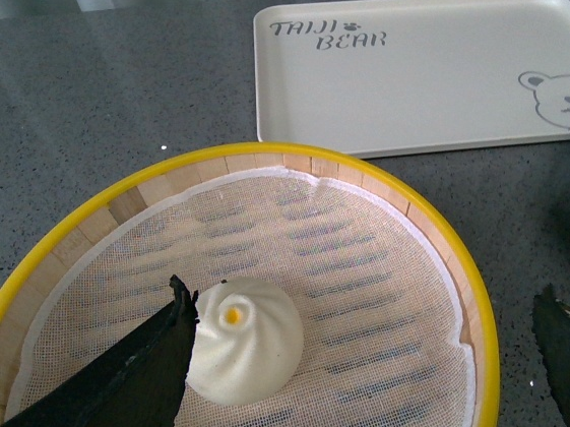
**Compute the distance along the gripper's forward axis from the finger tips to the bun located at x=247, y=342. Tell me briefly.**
Roughly 4.1 centimeters ahead of the tips.

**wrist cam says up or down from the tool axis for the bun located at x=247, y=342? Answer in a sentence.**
The gripper should go down.

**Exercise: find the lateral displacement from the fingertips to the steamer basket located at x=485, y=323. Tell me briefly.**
Estimate: 5.7 centimeters right.

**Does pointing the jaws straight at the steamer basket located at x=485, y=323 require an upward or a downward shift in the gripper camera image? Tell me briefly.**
Down.

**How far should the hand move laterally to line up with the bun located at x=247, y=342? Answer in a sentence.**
It's 4.0 centimeters left.

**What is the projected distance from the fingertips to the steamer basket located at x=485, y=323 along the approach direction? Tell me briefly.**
Around 4.6 centimeters forward.

